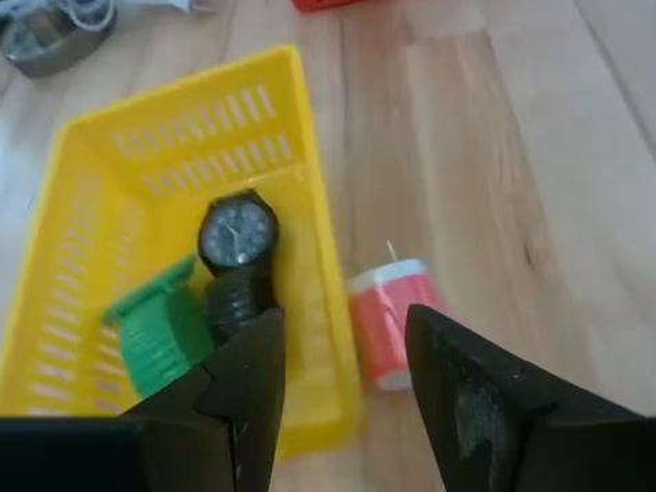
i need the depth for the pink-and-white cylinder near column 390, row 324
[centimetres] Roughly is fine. 14 centimeters
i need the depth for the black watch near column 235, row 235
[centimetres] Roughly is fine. 18 centimeters
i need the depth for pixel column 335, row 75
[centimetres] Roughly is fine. 25 centimeters
